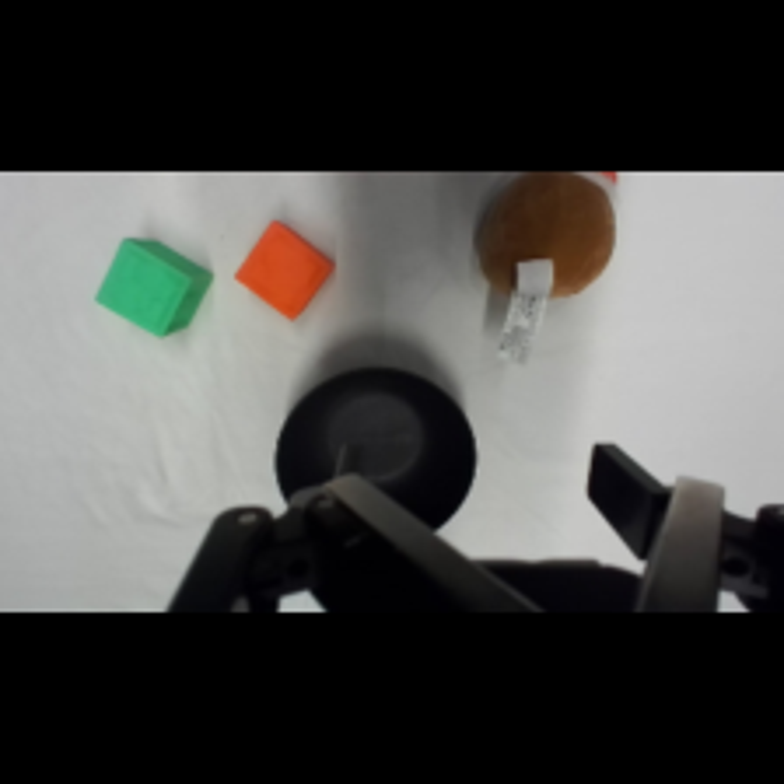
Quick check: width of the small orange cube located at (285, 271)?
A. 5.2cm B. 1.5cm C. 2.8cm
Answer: A
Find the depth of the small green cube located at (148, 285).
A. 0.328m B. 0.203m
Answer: A
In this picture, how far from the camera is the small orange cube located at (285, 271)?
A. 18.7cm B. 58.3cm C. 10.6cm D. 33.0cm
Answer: D
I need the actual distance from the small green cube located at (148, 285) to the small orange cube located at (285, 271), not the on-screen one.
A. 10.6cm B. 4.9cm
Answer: A
